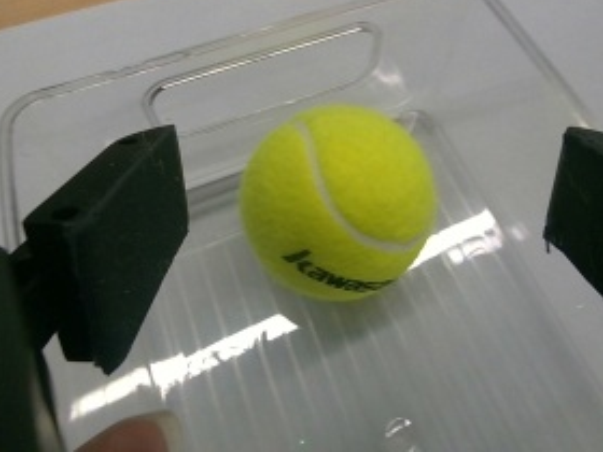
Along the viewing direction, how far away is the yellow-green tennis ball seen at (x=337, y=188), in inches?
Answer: About 5.6 in.
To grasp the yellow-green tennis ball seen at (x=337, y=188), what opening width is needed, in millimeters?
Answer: About 65 mm.
